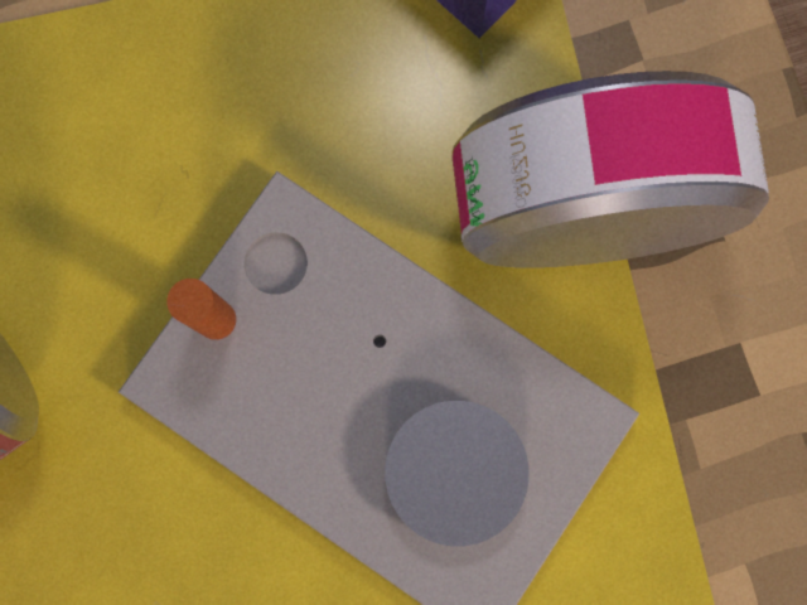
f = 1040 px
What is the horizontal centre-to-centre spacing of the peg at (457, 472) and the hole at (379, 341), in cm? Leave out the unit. 4.6
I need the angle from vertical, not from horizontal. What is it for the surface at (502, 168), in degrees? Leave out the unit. 41
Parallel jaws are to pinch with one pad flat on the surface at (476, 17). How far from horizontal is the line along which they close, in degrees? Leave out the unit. 0
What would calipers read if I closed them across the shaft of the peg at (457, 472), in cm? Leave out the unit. 4.2
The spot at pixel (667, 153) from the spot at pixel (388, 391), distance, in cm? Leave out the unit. 11.4
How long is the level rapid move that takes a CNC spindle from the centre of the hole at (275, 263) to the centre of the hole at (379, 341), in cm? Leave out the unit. 4.1
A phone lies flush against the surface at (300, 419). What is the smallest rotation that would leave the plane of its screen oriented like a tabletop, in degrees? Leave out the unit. 0
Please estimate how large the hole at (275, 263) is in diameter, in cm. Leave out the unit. 2.0
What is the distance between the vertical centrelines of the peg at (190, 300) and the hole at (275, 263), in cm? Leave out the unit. 2.5
